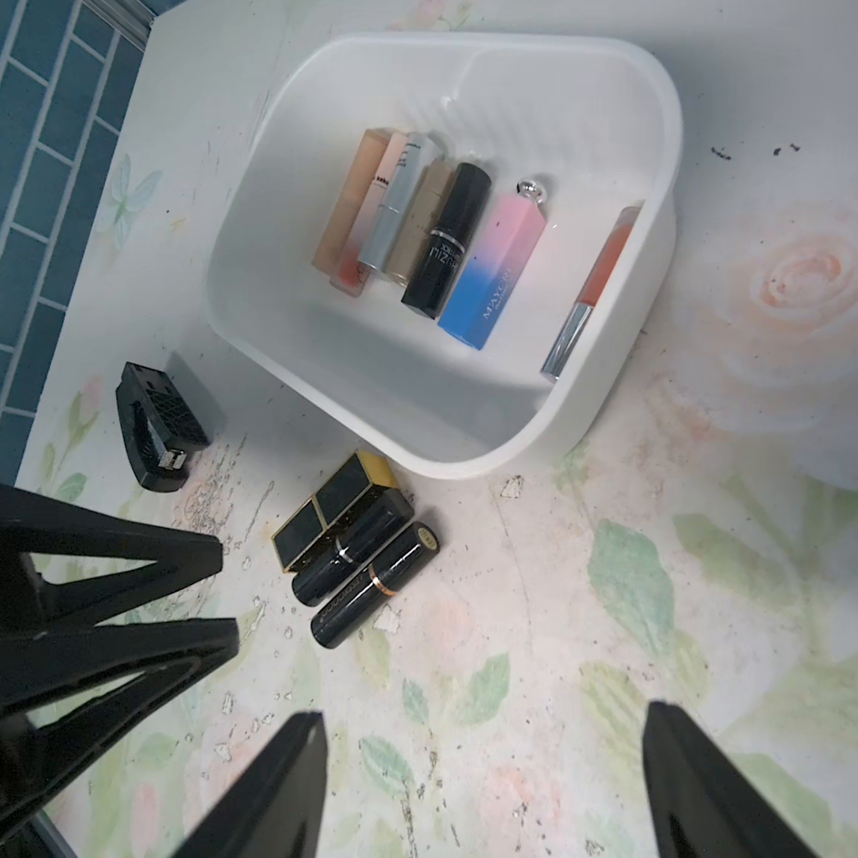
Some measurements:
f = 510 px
how far from the white storage box at pixel (536,105) are the gripper tips right now
[m] No need to be exact.
=> I estimate 0.24 meters.
